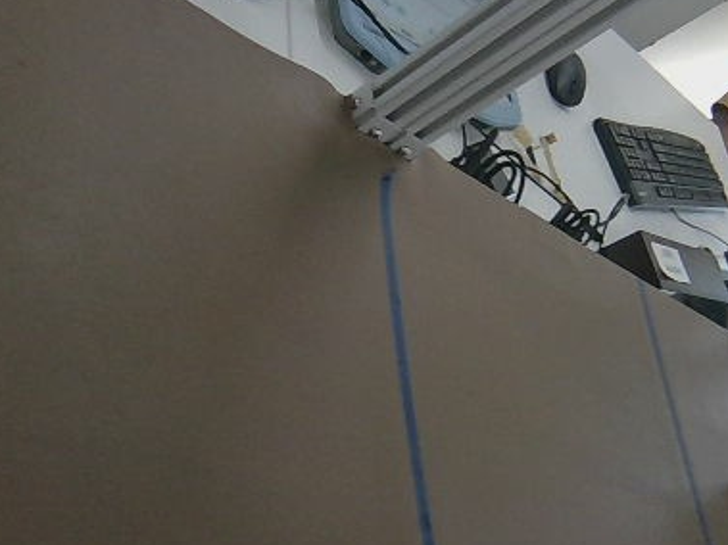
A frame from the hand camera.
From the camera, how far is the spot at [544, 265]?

81.6 centimeters

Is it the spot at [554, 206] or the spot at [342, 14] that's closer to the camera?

the spot at [342, 14]

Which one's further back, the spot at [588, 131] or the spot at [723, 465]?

the spot at [588, 131]

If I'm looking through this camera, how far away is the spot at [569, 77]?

127.8 centimeters

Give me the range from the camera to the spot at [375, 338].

59.4 centimeters

